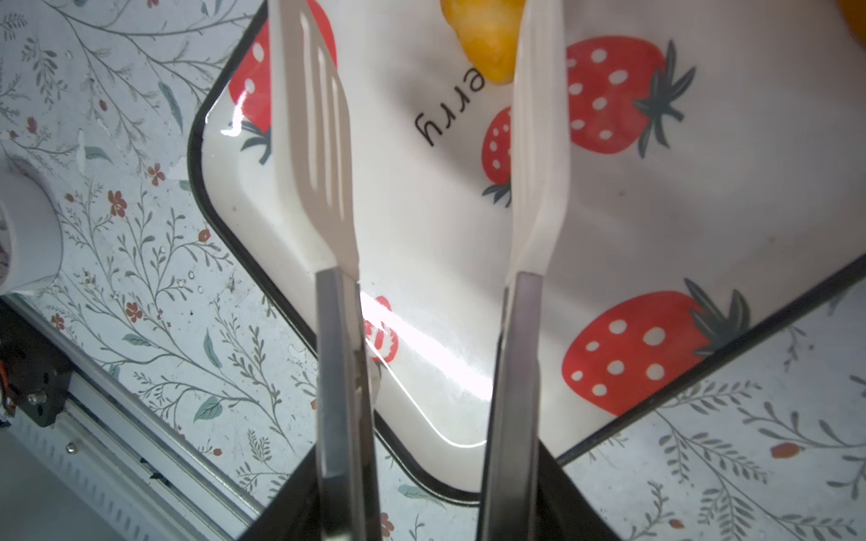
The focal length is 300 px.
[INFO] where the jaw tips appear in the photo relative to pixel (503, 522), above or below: Above
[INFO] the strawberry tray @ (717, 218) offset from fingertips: Right: 12.6 centimeters; up: 4.5 centimeters; forward: 6.6 centimeters
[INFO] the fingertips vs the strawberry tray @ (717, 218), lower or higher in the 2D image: Lower
